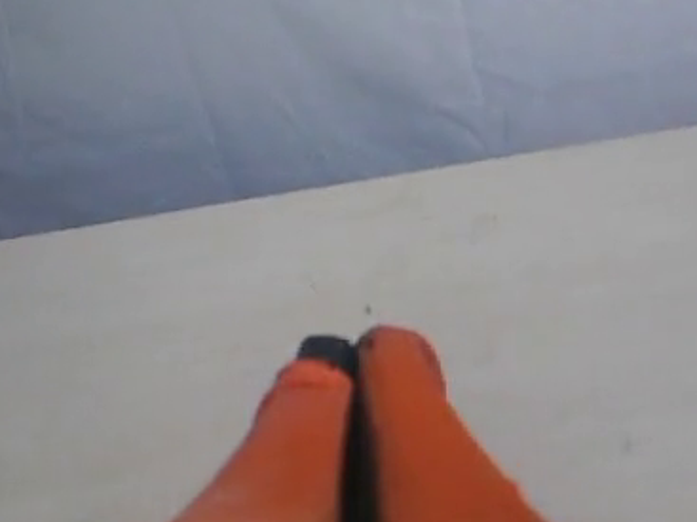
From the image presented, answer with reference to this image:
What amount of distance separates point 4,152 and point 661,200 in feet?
1.884

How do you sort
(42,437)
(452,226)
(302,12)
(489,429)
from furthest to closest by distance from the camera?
1. (302,12)
2. (452,226)
3. (42,437)
4. (489,429)

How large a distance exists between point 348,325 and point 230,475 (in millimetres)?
465

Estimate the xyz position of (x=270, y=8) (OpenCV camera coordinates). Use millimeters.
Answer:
(-65, -208, 757)

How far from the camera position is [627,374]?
46.3cm

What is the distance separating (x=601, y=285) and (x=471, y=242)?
0.097 m

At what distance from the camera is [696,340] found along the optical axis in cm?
47.3

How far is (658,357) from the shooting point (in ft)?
1.536

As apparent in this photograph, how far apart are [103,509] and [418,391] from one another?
15.77 inches

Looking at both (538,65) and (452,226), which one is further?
(538,65)

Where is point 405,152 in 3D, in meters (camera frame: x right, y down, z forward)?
(0.051, -0.096, 0.825)

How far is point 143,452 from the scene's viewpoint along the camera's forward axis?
0.495m

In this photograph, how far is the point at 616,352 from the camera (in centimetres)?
47.8

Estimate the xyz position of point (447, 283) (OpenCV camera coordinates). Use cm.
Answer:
(5.9, 1.3, 56.3)

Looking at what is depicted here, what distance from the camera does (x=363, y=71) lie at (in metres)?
0.784

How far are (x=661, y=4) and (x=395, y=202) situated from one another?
0.288m

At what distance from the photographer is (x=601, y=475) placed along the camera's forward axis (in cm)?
41.2

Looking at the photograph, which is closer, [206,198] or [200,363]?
[200,363]

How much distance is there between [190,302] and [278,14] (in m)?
0.276

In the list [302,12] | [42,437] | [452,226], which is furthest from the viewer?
[302,12]

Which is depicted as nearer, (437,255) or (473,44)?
(437,255)

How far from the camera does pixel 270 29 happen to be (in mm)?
766

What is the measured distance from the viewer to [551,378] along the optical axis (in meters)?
0.472
